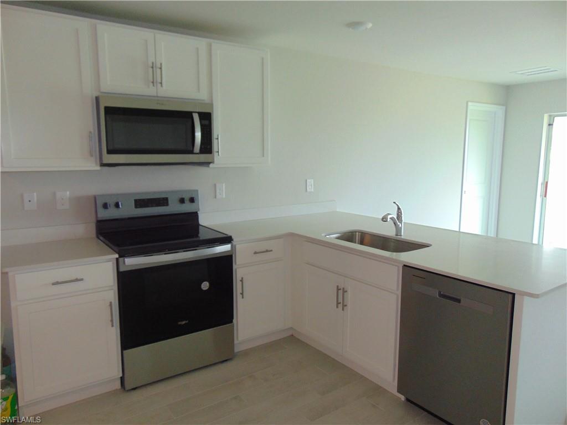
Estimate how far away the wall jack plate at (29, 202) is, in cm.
271.2
